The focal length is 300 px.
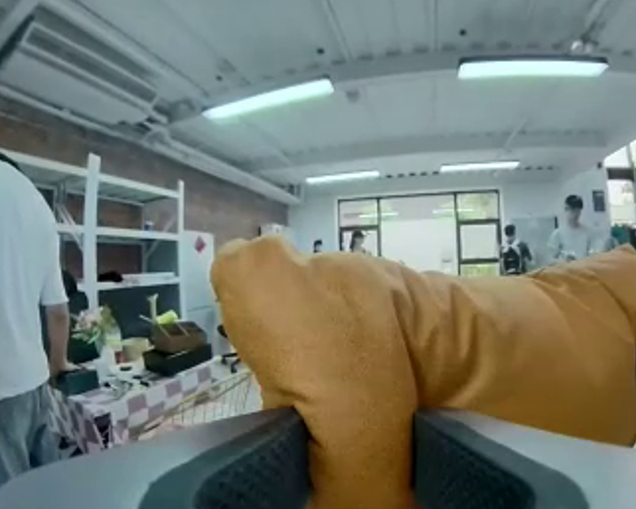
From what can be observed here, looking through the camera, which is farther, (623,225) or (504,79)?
(623,225)

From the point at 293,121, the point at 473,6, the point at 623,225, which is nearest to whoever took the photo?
the point at 473,6

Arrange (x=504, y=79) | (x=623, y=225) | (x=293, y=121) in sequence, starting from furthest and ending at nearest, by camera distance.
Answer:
(x=623, y=225) > (x=293, y=121) > (x=504, y=79)

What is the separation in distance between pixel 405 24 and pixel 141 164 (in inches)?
114.90

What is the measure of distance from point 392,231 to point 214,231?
9.731ft

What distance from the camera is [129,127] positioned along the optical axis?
2.694m

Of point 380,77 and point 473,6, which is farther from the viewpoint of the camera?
point 380,77

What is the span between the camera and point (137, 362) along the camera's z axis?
4.173 ft

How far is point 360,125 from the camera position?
146.58 inches

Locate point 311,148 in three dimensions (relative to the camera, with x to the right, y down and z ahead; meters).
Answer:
(-0.124, -1.627, 4.497)

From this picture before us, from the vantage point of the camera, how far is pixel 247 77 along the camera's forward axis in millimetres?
2581

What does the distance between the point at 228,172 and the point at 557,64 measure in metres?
3.957

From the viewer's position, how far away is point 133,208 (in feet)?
9.696

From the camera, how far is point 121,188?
2387 mm

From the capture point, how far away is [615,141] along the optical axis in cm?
304.4

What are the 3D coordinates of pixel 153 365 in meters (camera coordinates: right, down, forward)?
(-0.729, 0.480, 1.204)

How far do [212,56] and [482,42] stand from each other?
2229mm

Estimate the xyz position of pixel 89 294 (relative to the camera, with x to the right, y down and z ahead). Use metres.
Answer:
(-1.673, 0.284, 1.947)

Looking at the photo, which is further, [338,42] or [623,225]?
[623,225]

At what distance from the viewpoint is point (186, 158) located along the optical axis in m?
3.459

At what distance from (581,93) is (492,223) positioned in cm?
268.0

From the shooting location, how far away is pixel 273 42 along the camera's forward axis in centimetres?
211.4

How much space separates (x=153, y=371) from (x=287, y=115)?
3.119 meters
